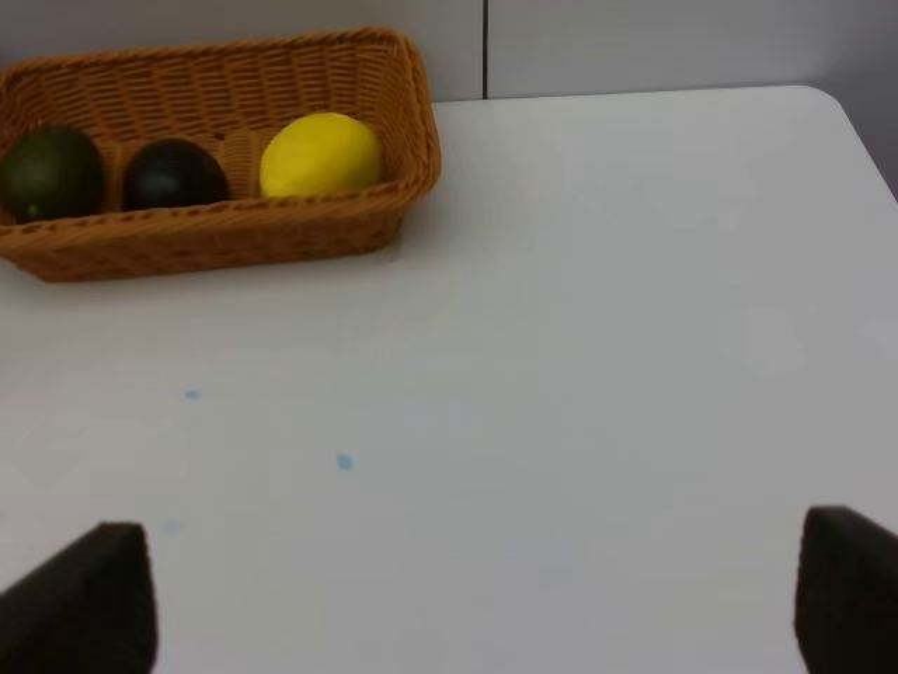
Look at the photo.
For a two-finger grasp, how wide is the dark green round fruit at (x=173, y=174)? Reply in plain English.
5.7 centimeters or so.

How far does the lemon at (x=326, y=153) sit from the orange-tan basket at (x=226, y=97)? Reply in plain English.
They're about 15.1 centimeters apart.

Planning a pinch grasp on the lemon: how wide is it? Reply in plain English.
Around 7.4 centimeters, I'd say.

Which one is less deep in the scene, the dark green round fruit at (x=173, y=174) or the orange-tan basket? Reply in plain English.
The dark green round fruit is closer.

